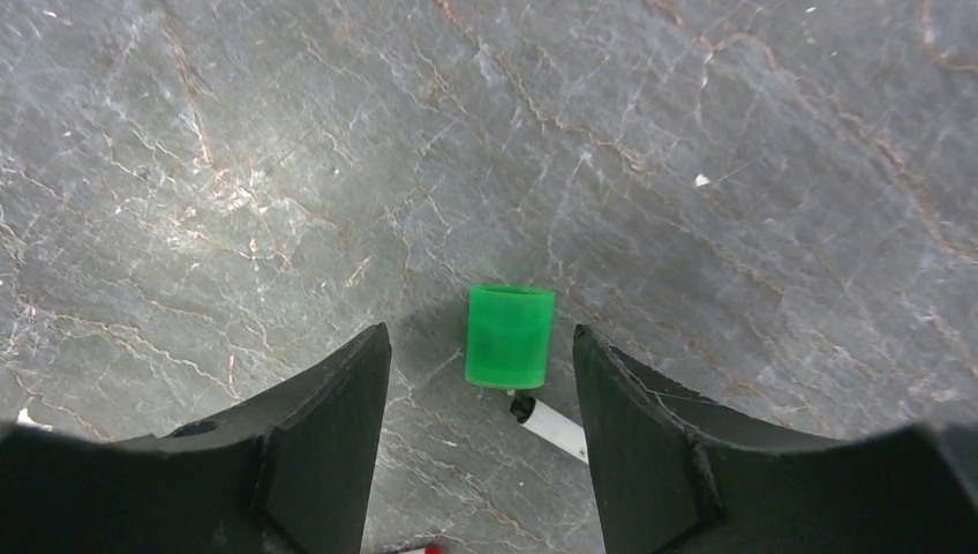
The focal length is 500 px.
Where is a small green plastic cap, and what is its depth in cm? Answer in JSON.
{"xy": [511, 311], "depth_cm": 15.2}
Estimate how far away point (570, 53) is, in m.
0.160
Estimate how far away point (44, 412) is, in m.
0.159
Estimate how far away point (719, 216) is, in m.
0.170
